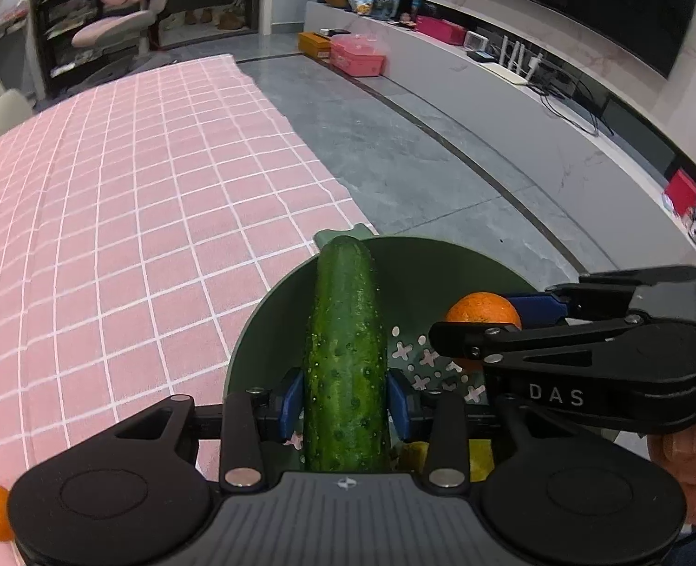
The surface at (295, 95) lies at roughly 1392 millimeters from the camera.
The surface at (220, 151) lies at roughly 369 millimeters from the camera.
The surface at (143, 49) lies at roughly 1416 millimeters from the camera.
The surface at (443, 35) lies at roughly 1377 millimeters from the camera.
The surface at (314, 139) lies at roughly 1157 millimeters from the camera.
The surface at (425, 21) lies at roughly 1416 millimeters from the camera.
